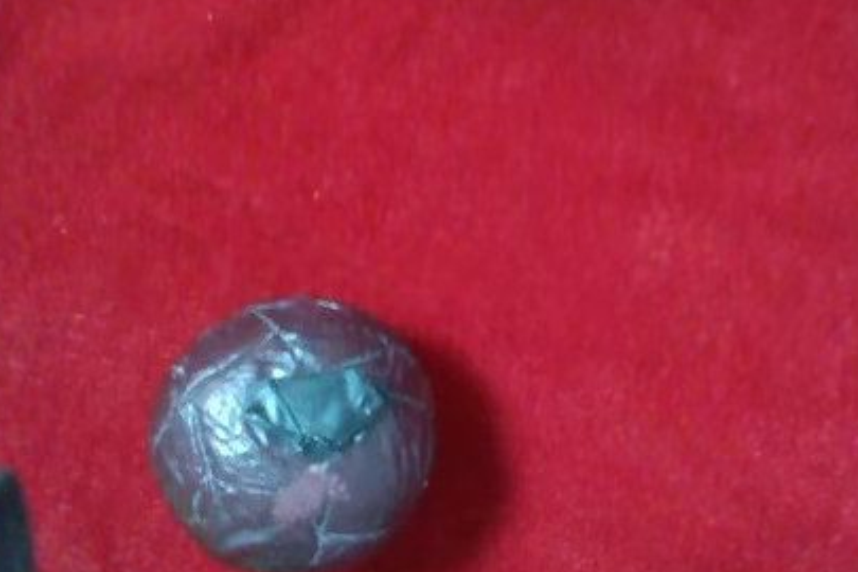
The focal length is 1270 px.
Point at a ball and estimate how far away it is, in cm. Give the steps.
Location: (293, 435)
Edges: (151, 437), (433, 437)
Span in the image = 433 − 151 = 282 px
Real span ≈ 5.7 cm
Distance = focal length × real span ÷ span in the image = 1270 × 5.7 ÷ 282 = 25.7 cm
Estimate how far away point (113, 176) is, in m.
0.309
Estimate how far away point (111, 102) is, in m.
0.311
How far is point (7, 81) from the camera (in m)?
0.312
